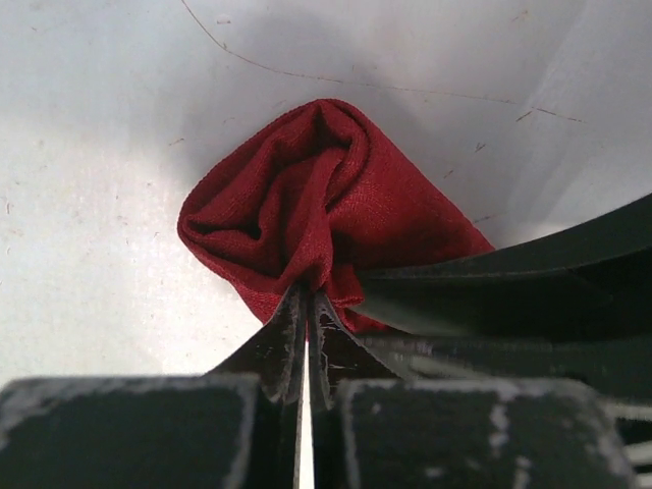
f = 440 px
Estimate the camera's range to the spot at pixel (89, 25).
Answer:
114 millimetres
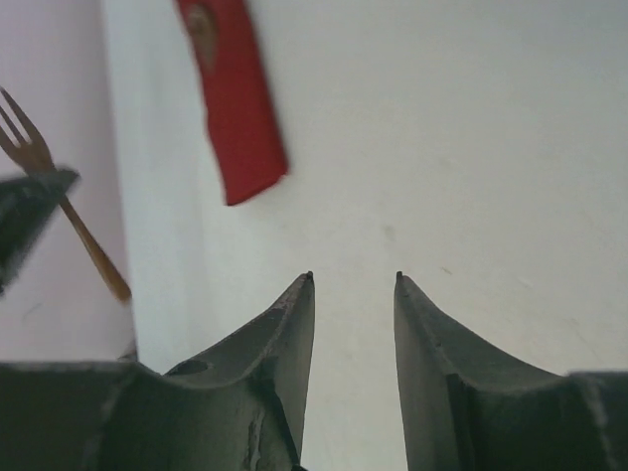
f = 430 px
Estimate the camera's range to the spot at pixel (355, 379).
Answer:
385 millimetres
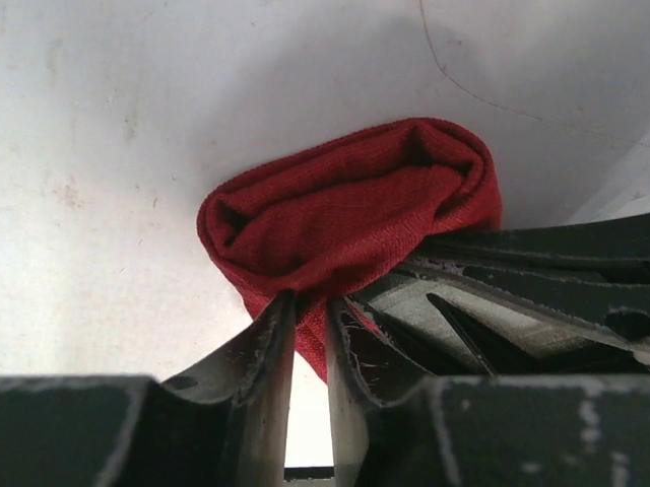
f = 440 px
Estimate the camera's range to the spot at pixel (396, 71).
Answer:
110 millimetres
